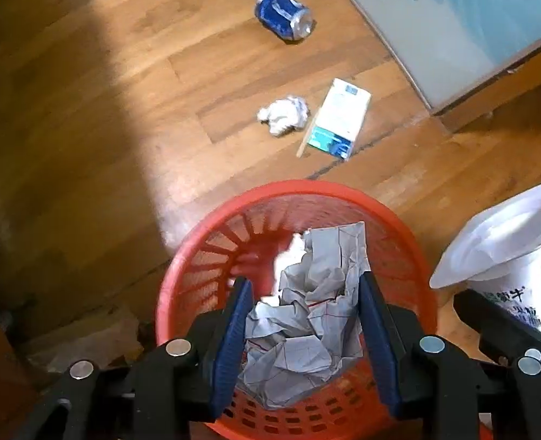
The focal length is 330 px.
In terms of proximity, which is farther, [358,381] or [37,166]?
[37,166]

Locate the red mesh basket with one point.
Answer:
(195, 259)

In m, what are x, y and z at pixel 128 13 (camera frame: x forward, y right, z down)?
(0.539, -0.302, -0.412)

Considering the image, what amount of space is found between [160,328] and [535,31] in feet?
1.816

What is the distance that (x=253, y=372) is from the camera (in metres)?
0.117

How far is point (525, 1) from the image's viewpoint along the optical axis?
0.843ft

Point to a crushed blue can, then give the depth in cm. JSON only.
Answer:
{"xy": [285, 15], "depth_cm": 51.8}

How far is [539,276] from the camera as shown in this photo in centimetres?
9.0

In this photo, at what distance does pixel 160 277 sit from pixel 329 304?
0.469m

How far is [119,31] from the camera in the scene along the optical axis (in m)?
0.536

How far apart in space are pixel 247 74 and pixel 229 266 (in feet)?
1.094

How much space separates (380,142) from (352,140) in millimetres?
56

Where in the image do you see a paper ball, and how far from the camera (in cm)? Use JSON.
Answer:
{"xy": [283, 115], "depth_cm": 53.1}

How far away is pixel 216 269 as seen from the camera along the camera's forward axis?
46.5 cm

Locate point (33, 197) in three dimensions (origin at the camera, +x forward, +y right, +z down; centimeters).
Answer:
(51.1, -45.1, -3.6)

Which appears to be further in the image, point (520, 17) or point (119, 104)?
point (119, 104)

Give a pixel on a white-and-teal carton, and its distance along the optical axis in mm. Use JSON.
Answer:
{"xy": [337, 119], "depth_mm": 564}

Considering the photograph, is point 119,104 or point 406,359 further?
point 119,104

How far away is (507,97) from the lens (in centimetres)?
39.8

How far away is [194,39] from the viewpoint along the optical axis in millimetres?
550

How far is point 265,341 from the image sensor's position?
0.384ft
